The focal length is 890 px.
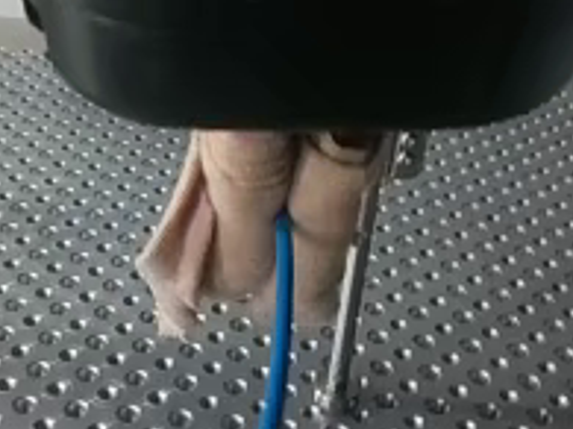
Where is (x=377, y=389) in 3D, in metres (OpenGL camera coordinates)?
(0.037, -0.071, -0.365)

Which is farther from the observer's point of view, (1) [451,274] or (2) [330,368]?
(1) [451,274]

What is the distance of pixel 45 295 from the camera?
40.2cm

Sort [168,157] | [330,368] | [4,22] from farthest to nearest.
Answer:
[4,22] > [168,157] > [330,368]

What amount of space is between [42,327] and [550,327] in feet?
0.75

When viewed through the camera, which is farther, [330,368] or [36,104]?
[36,104]

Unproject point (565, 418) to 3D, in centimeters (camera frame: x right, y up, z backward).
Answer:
(11.0, -8.1, -36.2)

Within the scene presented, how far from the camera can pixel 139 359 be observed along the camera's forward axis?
1.201 ft

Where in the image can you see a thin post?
(351, 274)

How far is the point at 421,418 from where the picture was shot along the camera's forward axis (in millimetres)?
354

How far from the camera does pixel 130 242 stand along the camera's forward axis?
44.1 cm

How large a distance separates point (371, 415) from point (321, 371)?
30 mm

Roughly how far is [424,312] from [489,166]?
156mm

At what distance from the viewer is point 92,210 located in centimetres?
46.2

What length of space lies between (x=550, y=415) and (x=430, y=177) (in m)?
0.19

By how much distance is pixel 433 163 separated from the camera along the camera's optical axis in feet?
1.77

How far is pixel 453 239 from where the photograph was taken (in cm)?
46.8

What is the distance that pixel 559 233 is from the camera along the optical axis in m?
0.48

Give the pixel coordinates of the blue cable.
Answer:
(265, 418)
